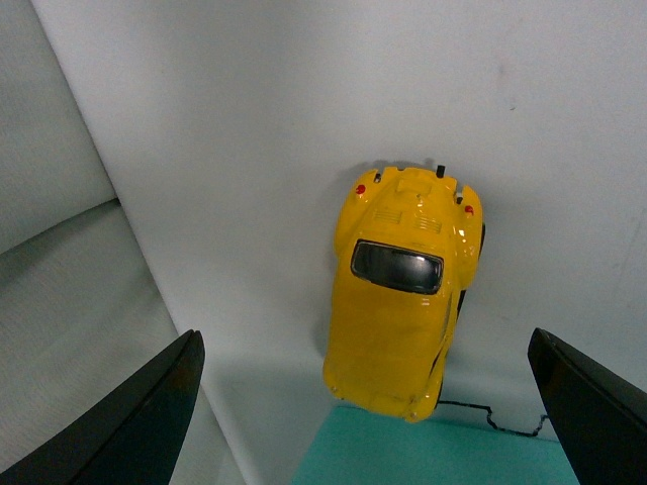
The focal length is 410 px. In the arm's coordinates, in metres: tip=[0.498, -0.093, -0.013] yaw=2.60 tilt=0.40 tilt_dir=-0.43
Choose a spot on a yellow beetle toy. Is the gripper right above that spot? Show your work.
Yellow beetle toy: at (404, 293)
Where the gripper would land: (381, 286)
Error right in the picture ≈ 0.007 m
Error up in the picture ≈ 0.001 m
Picture right, in the arm's axes = (cos(yaw), sin(yaw)) = (cos(2.60), sin(2.60)) = (-0.857, 0.516)
Picture up, in the arm's axes = (-sin(yaw), cos(yaw)) = (-0.516, -0.857)
Move = error right × picture right + error up × picture up = 0.007 × (-0.857, 0.516) + 0.001 × (-0.516, -0.857) = (-0.007, 0.003) m
Goal = tip + move = (0.498, -0.093) + (-0.007, 0.003) = (0.491, -0.090) m
Distance to move = √((-0.007)² + 0.003²) = 0.008 m
Lined up (within 0.02 m)? 0.008 < 0.02, so yes
